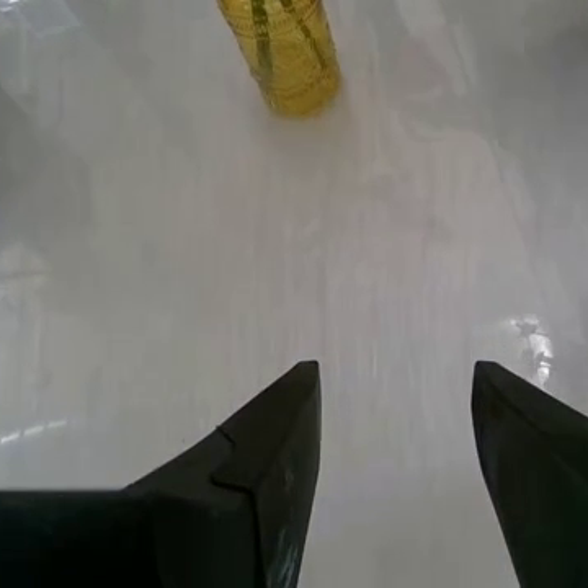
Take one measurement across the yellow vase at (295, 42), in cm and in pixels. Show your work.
Actual size ≈ 6.1 cm
Opposite edges: (248, 66), (329, 27)
Size in pixels = √((329 − 248)² + (66 − 27)²) = 90 px
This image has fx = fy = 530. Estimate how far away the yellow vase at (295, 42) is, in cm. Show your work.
Depth = focal length × actual size / size in pixels = 530 × 6.1 / 90 = 35.9 cm
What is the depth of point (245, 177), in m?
0.375
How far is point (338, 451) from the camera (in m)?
0.281
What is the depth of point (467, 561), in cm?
24.8
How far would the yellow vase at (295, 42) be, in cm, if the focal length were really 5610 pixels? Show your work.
Depth = focal length × actual size / size in pixels = 5610 × 6.1 / 90 = 380.2 cm
